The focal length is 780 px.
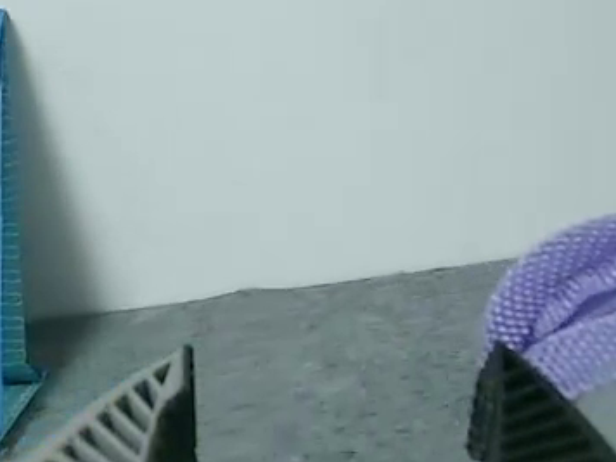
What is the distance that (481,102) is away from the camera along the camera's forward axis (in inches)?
19.53

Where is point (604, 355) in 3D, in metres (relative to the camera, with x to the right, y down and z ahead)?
(0.045, 0.019, 0.123)

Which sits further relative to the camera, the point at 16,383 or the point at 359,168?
the point at 359,168

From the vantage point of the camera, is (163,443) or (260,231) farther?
(260,231)

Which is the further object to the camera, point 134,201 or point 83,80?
point 134,201

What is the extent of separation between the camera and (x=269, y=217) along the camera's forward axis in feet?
1.750

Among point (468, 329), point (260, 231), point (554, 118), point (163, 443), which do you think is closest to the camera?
point (163, 443)

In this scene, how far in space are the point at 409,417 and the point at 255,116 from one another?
21.1 cm

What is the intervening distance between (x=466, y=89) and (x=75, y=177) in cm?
26.0

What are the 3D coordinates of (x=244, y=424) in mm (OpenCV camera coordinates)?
(-34, 106, 423)

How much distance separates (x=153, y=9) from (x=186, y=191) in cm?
12.1

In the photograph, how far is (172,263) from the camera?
55.1 centimetres

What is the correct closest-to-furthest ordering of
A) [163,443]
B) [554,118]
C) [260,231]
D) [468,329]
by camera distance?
[163,443]
[468,329]
[554,118]
[260,231]

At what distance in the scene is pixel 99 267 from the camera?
1.810 feet

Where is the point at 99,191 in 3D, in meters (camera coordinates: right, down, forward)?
(-0.141, -0.027, 0.523)

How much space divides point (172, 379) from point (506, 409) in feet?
0.160

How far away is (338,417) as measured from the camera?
41.6cm

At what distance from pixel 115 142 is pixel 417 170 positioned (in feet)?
0.654

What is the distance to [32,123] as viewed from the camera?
19.68 inches

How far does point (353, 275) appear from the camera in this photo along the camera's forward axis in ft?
1.791

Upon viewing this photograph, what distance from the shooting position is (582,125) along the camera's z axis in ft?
1.652

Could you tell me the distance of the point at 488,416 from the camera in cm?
11.3

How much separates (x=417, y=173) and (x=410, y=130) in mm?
31
